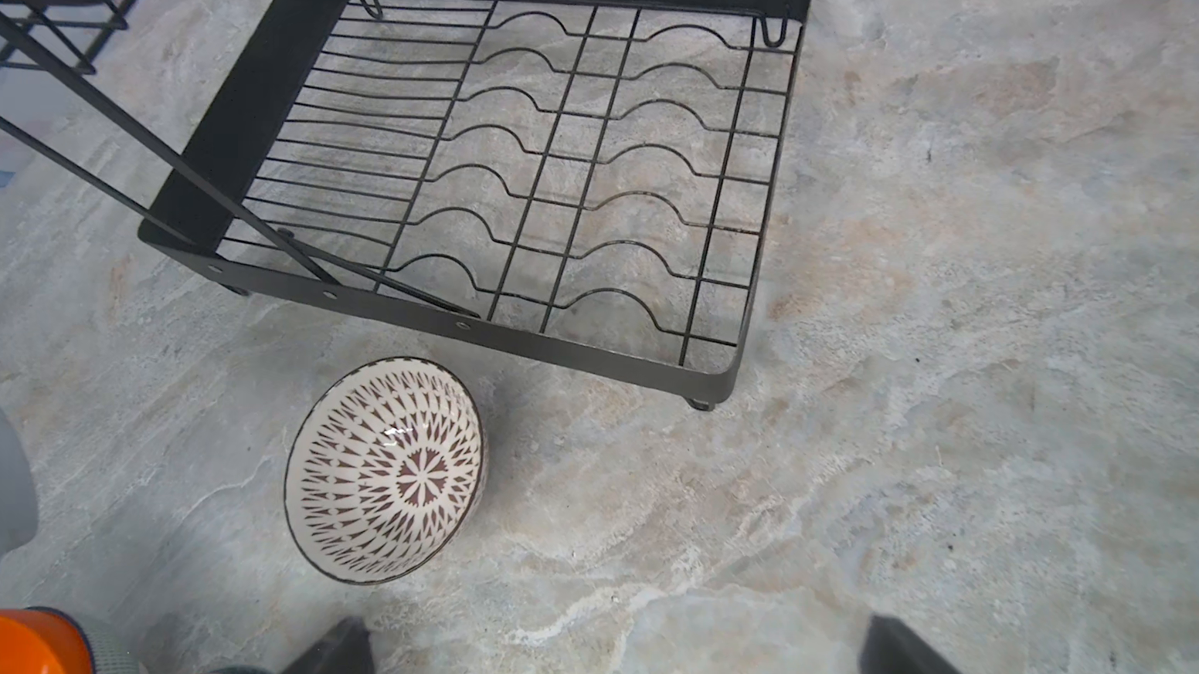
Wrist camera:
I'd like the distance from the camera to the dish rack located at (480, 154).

40.2 centimetres

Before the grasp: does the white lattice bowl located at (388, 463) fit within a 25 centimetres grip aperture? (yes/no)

yes

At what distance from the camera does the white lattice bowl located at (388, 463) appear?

32.4 centimetres

